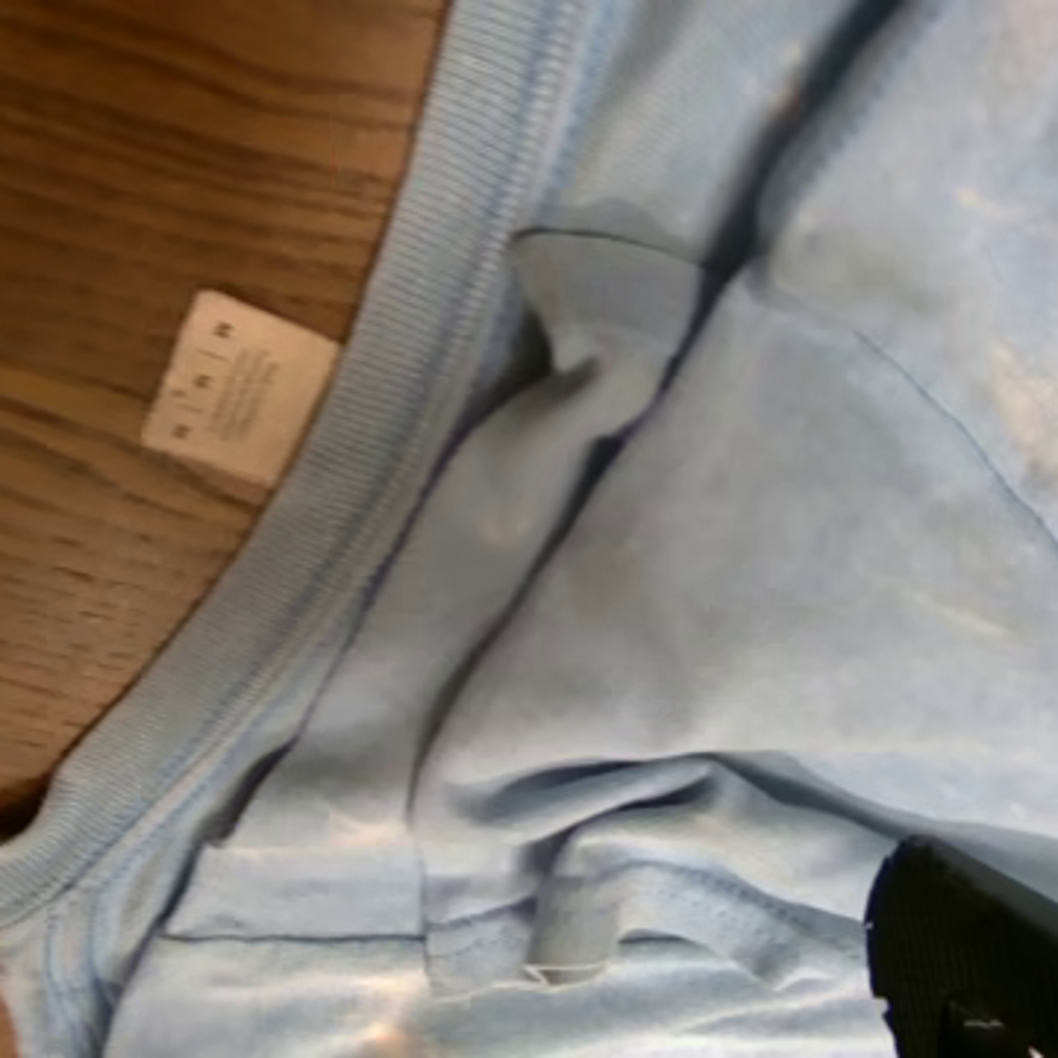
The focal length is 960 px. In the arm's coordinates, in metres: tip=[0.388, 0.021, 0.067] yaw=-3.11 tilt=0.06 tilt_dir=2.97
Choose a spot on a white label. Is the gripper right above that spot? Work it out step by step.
White label: pixel (251, 368)
Spot straight below the gripper: (395, 546)
Offset right in the picture ≈ -0.022 m
Offset up in the picture ≈ 0.029 m
Picture right, in the arm's axes = (cos(yaw), sin(yaw)) = (cos(-3.11), sin(-3.11)) = (-1.000, -0.032)
Picture up, in the arm's axes = (-sin(yaw), cos(yaw)) = (0.032, -1.000)
Move = offset right * picture right + offset up * picture up = -0.022 * (-1.000, -0.032) + 0.029 * (0.032, -1.000) = (0.023, -0.028) m
Goal = tip + move = (0.388, 0.021) + (0.023, -0.028) = (0.411, -0.007) m
Distance to move = sqrt(0.023^2 + (-0.028)^2) = 0.036 m
Lined up (within 0.02 m)? 0.036 >= 0.02, so no
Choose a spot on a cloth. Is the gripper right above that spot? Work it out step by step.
Cloth: pixel (871, 568)
Spot straight below the gripper: (395, 546)
Offset right in the picture ≈ 0.073 m
Offset up in the picture ≈ 0.003 m
Picture right, in the arm's axes = (cos(yaw), sin(yaw)) = (cos(-3.11), sin(-3.11)) = (-1.000, -0.032)
Picture up, in the arm's axes = (-sin(yaw), cos(yaw)) = (0.032, -1.000)
Move = offset right * picture right + offset up * picture up = 0.073 * (-1.000, -0.032) + 0.003 * (0.032, -1.000) = (-0.073, -0.005) m
Goal = tip + move = (0.388, 0.021) + (-0.073, -0.005) = (0.315, 0.016) m
Distance to move = sqrt((-0.073)^2 + (-0.005)^2) = 0.073 m
Lined up (within 0.02 m)? 0.073 >= 0.02, so no
